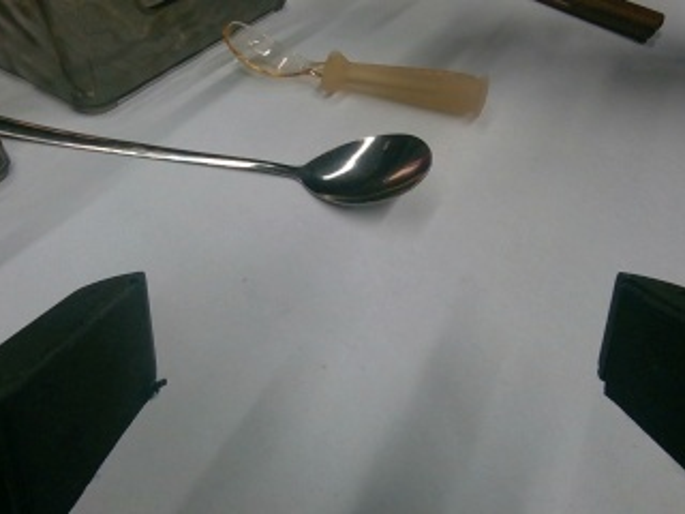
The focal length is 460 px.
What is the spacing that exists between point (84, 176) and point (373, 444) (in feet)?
0.460

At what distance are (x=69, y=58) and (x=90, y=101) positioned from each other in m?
0.018

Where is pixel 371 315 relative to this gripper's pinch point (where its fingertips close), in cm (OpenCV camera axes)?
(0.1, 1.3, 3.9)

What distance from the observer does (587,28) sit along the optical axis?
0.323m

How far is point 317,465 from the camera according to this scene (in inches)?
4.76

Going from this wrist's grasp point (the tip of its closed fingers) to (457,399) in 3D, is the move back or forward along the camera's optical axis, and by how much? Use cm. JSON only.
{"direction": "forward", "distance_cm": 2.6}

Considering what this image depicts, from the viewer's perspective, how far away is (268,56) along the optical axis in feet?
0.790

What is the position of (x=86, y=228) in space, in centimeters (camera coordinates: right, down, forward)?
(-8.8, -1.0, 15.7)

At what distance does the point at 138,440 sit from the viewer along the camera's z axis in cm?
11.8

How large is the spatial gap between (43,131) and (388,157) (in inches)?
5.43

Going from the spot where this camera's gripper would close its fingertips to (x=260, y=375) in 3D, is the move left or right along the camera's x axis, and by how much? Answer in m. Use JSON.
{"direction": "left", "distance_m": 0.032}

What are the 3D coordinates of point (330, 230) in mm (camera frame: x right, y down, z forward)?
(-4, -10, 172)

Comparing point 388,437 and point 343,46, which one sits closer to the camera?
point 388,437

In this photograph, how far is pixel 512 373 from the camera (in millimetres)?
146

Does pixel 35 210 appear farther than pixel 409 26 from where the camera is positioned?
No

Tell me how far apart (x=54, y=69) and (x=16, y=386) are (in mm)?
173

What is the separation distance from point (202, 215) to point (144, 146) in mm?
45

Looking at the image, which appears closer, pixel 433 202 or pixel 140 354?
pixel 140 354

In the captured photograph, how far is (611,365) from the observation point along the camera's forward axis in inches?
3.13

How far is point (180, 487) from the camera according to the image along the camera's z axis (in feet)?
0.370

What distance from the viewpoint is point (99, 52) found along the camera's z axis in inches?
6.97

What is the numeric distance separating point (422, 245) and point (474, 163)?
2.34 inches

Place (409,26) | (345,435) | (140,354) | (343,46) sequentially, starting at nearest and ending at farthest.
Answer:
(140,354)
(345,435)
(343,46)
(409,26)

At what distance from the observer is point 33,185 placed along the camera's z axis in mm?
165

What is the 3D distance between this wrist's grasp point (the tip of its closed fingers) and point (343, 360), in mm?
38

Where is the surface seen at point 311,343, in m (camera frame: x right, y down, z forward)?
(-0.010, 0.027, 0.142)

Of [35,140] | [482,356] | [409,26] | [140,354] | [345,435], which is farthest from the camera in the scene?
[409,26]
